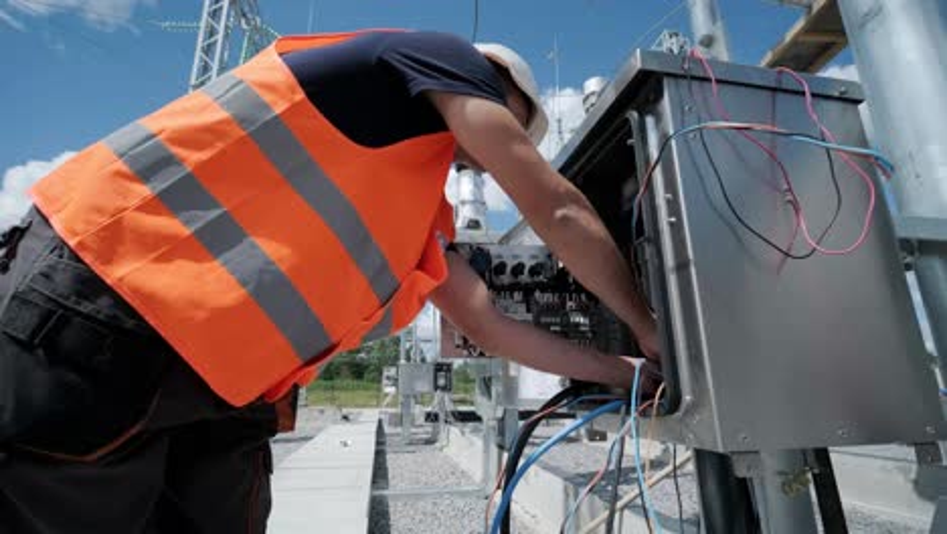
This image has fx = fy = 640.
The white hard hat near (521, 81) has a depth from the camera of 1233 millimetres.
